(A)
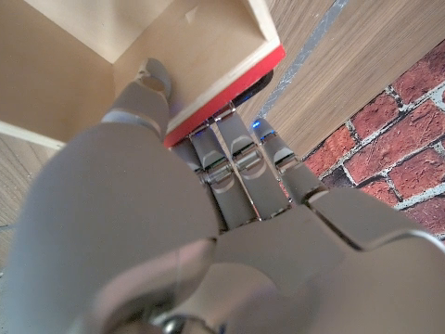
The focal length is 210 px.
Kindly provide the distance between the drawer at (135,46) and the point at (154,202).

139 millimeters.

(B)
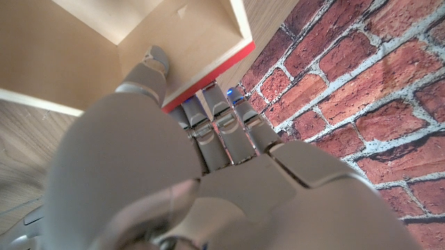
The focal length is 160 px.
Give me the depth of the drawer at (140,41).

149 millimeters.

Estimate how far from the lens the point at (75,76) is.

112 millimeters.

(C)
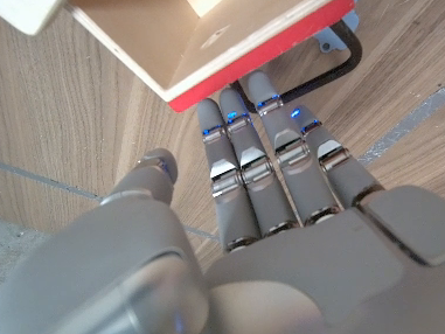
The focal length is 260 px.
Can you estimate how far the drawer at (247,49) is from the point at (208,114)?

39 millimeters.

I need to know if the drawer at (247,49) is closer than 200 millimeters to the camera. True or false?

True.

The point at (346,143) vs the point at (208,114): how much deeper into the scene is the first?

128 millimeters.

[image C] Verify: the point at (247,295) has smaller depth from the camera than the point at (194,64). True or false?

True.

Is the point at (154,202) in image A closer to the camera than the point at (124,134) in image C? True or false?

True.

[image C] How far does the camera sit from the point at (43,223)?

639 millimeters.

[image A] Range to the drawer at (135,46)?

151 millimeters.

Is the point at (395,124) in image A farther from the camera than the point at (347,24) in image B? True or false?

True.

